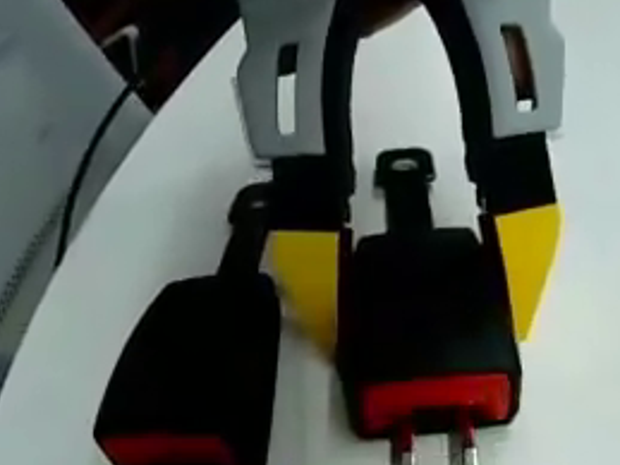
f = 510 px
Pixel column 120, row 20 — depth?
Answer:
1.728 meters.
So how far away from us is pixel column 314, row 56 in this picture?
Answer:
0.150 meters.
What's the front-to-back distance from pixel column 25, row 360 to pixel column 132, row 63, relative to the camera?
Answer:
1.501 meters.
